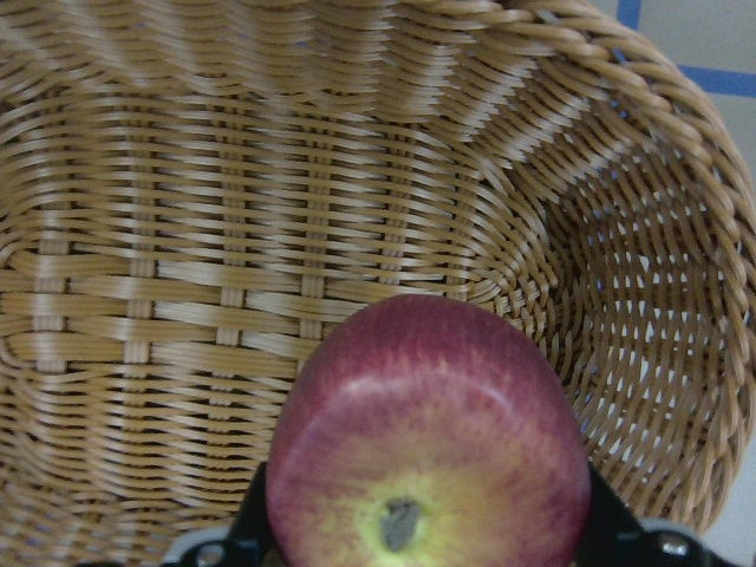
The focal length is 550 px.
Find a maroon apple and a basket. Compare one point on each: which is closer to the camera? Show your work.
Maroon apple: at (427, 449), depth ~ 12.1 cm
Basket: at (232, 174), depth ~ 21.4 cm
Compare the depths: 12.1 < 21.4
Closer: maroon apple
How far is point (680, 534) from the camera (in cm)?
10.6
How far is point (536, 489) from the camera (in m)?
0.123
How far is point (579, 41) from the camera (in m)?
0.161
